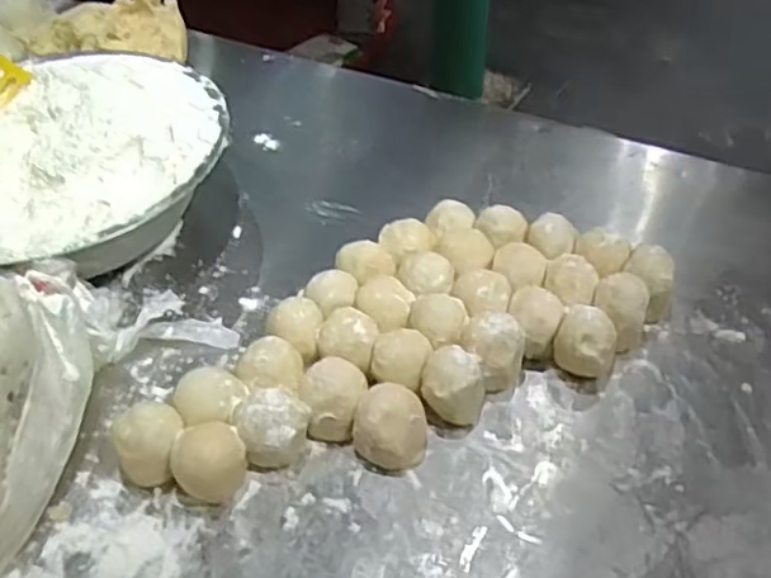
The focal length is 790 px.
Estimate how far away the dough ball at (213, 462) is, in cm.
47.4
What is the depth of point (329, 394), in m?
0.486
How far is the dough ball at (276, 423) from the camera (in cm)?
48.7
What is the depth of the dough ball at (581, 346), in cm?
53.1
